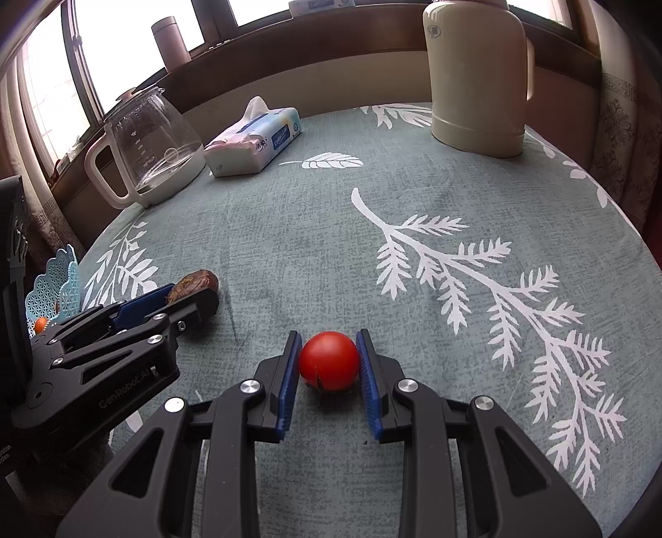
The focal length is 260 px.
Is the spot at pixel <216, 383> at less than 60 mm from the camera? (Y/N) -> N
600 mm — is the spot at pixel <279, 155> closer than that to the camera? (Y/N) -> Y
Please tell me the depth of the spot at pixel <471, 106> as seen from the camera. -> 193 mm
